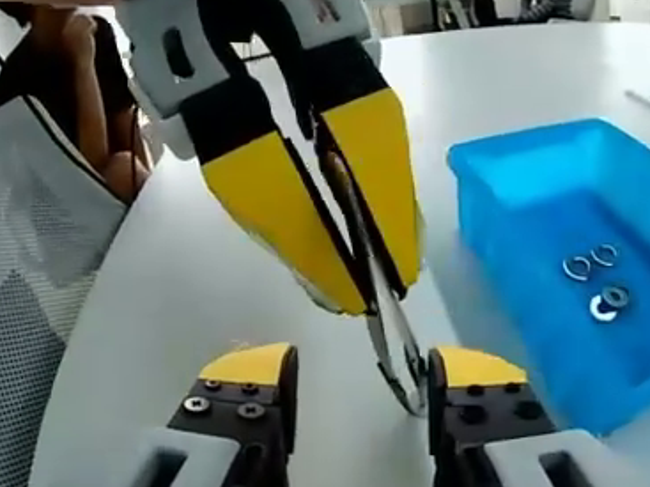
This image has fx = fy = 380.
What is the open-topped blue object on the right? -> A plastic bin
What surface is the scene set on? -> A smooth white table
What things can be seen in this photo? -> Robot grippers, a thin metal object, a bin, small metal parts, a table, a mesh chair, a person
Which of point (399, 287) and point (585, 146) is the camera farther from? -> point (585, 146)
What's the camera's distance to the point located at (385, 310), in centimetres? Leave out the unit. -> 8.5
